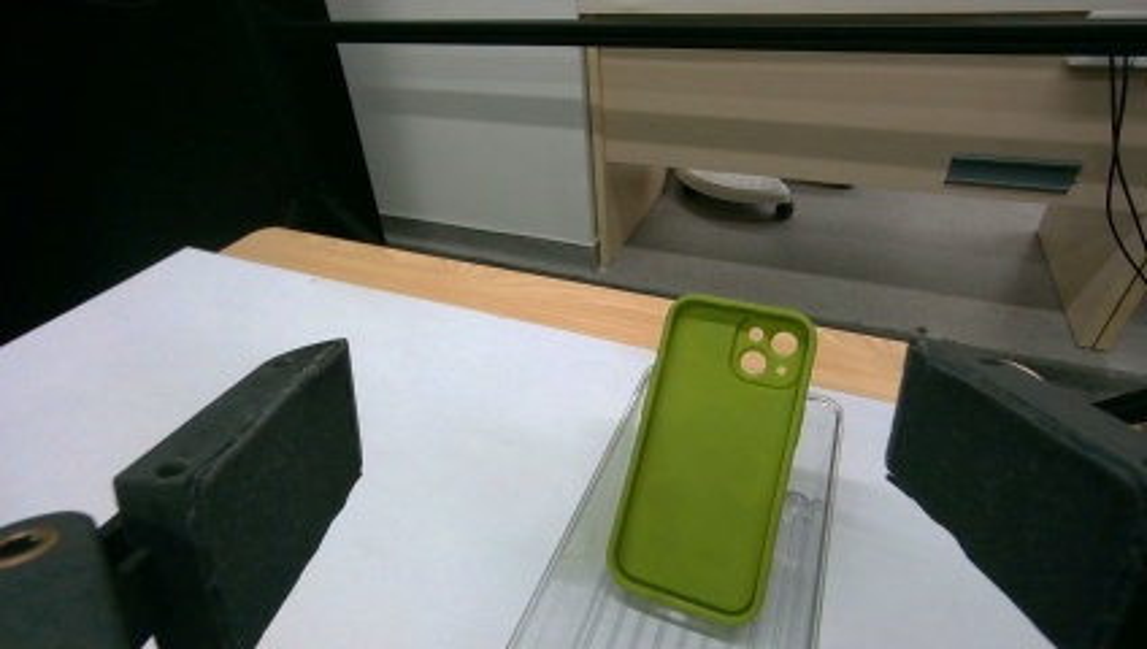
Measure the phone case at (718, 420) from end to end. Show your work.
Real size ≈ 15.2 cm
Opposite edges: (679, 606), (743, 305)
Apparent size = √((743 - 679)² + (606 - 305)²) = 308 px
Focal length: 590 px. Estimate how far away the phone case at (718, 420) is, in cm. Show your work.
Distance = focal length · real size / apparent size = 590 · 15.2 / 308 = 29.1 cm
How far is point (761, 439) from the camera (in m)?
0.288
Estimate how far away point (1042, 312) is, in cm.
143.5
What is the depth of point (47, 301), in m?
1.101
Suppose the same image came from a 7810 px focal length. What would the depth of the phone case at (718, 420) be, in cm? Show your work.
Distance = focal length · real size / apparent size = 7810 · 15.2 / 308 = 385.4 cm
